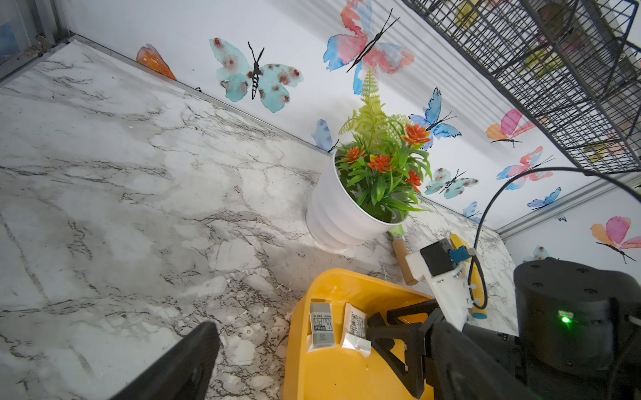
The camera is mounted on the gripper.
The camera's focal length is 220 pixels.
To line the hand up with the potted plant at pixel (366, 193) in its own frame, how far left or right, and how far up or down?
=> right: 5.2 cm, then down: 2.5 cm
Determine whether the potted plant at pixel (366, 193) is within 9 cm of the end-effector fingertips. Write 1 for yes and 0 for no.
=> 0
